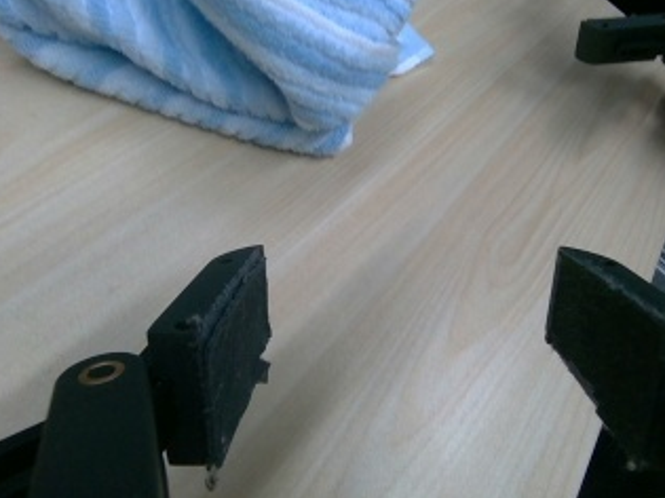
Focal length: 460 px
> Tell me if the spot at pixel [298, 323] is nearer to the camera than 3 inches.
No
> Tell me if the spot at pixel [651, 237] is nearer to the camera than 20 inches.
Yes
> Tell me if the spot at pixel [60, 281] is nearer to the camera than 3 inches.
No
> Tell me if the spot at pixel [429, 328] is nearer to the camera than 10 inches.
Yes
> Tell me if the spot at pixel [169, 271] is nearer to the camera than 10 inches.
Yes
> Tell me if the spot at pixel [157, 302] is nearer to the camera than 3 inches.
No
